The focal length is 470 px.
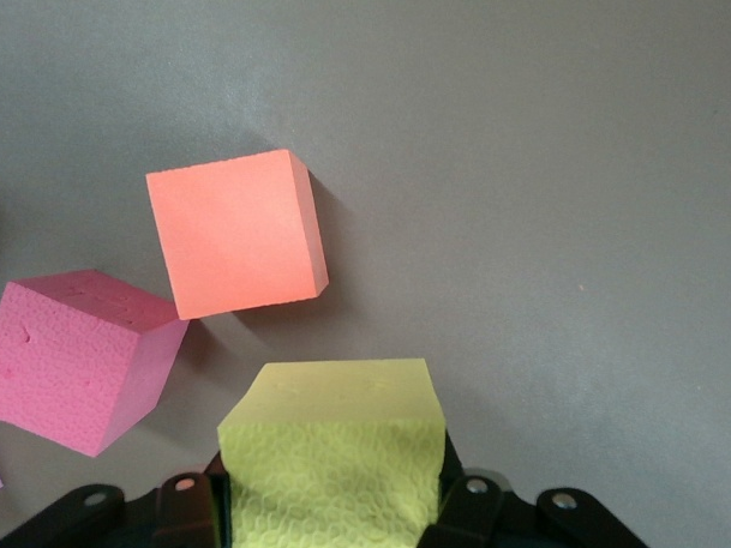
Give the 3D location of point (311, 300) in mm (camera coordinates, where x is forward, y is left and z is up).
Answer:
(253, 29, -14)

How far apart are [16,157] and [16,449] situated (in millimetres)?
162

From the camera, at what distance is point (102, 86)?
24.7 cm

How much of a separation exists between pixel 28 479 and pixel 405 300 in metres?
0.236

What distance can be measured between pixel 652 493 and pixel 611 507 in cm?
2.4

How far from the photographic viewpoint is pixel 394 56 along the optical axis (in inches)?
9.59

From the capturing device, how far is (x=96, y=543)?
0.330 ft

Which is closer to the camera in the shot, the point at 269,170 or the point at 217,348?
the point at 269,170

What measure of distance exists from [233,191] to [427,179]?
105 mm

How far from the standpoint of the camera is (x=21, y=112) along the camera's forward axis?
0.814ft

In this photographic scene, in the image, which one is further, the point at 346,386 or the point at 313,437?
the point at 346,386

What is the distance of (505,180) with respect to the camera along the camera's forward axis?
24.7cm

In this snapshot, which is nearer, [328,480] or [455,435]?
[328,480]

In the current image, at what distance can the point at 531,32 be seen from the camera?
242mm

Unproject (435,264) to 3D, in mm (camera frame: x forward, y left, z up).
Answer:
(251, -38, 5)

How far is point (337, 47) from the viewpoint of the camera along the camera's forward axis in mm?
244

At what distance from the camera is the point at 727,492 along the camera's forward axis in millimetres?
258

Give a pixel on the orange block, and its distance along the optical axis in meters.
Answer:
(235, 233), 0.192 meters

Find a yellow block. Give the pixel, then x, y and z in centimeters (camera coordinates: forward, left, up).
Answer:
[334, 464], at (12.4, 0.8, -5.1)
